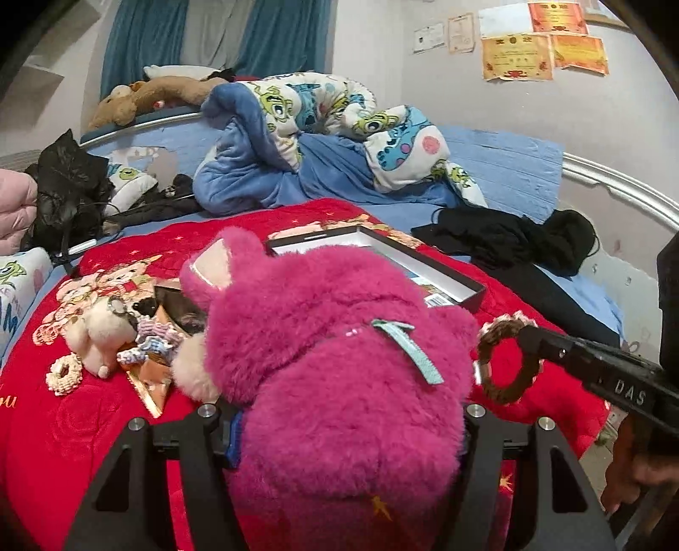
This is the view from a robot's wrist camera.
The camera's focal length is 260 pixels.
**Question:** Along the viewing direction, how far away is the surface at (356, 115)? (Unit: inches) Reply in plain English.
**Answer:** The distance between the lens and the surface at (356, 115) is 39.5 in.

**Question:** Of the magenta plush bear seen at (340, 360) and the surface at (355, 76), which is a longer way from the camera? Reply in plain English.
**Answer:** Between the magenta plush bear seen at (340, 360) and the surface at (355, 76), the one lying at greater depth is the surface at (355, 76).

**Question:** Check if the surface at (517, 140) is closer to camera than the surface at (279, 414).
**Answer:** No.

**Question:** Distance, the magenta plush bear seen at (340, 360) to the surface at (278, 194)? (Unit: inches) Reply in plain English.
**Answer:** A straight line from the magenta plush bear seen at (340, 360) to the surface at (278, 194) would be 36.4 in long.

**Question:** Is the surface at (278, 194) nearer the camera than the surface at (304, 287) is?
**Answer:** No.

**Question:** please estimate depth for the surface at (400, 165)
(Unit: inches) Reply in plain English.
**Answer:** The surface at (400, 165) has a depth from the camera of 36.0 in.

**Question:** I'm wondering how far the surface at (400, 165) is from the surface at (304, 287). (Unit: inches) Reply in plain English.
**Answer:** Taking depth into account, the surface at (304, 287) and the surface at (400, 165) are 39.3 in apart.

